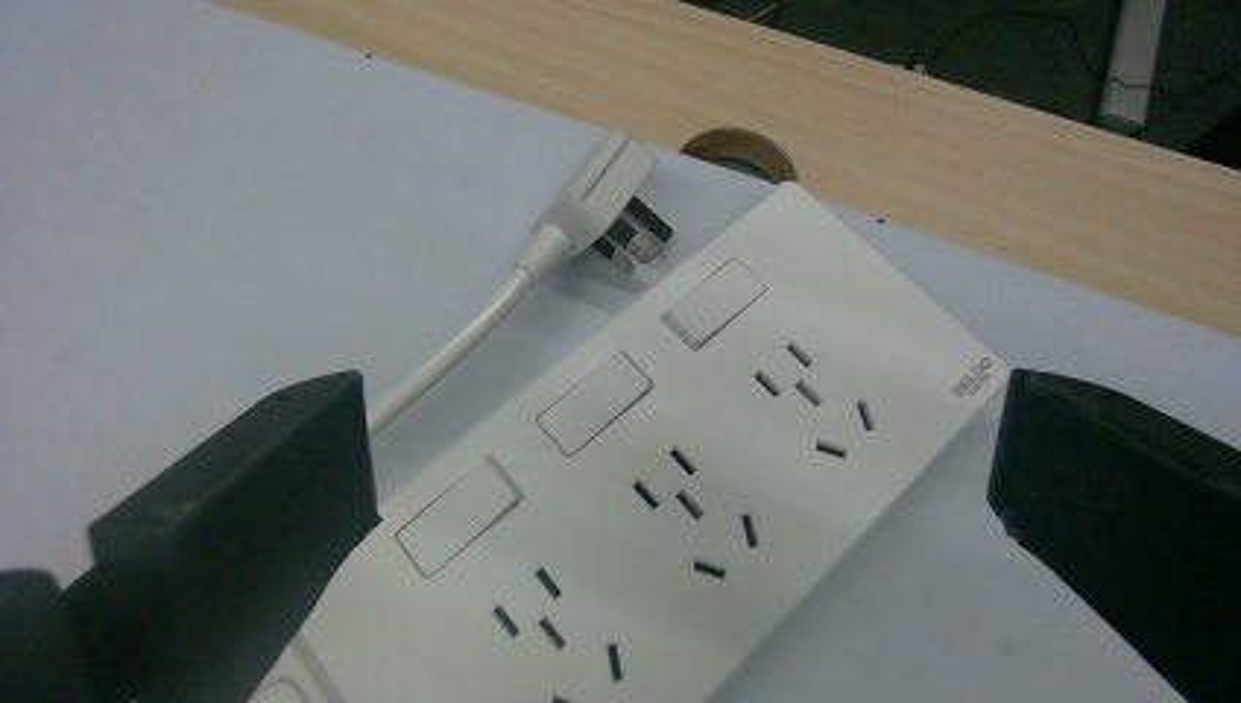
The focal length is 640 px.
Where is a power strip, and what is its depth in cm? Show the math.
Pixel: (580, 569)
Edge pixels: (503, 409), (754, 647)
Size in pixels = √((754 - 503)² + (647 - 409)²) = 346 px
True size ≈ 8.3 cm
Distance from the camera = focal length × true size / size in pixels = 640 × 8.3 / 346 = 15.4 cm
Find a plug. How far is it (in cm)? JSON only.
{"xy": [601, 218], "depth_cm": 17.9}
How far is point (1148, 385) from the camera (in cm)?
19.8
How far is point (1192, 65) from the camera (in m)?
1.109
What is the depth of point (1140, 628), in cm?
7.1
